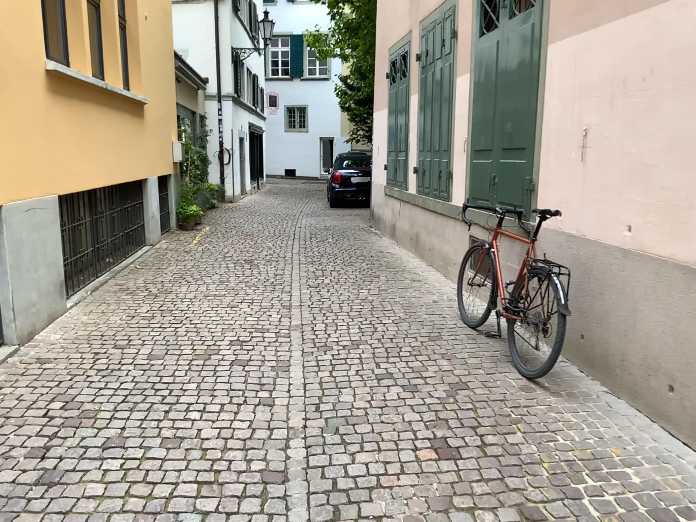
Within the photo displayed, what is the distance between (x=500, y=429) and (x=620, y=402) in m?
0.83

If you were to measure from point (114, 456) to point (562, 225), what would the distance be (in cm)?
314

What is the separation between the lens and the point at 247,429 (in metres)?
3.08

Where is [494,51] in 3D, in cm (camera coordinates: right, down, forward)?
(132, -181, 498)

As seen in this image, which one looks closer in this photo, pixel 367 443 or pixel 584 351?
pixel 367 443

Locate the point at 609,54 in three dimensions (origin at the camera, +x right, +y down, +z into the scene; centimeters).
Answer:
(159, -123, 344)

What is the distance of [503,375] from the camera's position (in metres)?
3.79

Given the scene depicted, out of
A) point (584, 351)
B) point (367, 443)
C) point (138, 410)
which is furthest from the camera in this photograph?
point (584, 351)

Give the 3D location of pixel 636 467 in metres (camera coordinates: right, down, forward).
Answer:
(1.36, 0.95, 2.67)

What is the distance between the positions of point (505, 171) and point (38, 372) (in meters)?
3.84

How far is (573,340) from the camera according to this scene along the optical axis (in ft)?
12.7

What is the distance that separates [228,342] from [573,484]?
2.68m

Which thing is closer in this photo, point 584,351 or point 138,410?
point 138,410

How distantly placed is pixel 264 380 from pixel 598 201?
2.38 m

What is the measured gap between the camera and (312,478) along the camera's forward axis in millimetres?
2639

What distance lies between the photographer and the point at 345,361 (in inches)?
161

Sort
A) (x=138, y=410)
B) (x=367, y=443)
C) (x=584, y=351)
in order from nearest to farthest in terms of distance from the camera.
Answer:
(x=367, y=443)
(x=138, y=410)
(x=584, y=351)

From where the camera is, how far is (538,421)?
3131 mm

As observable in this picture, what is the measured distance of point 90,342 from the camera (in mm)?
4328

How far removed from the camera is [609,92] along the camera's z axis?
3.44 meters

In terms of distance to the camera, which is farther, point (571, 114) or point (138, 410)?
point (571, 114)

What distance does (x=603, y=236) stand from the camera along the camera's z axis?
3514 mm

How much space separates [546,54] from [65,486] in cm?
401
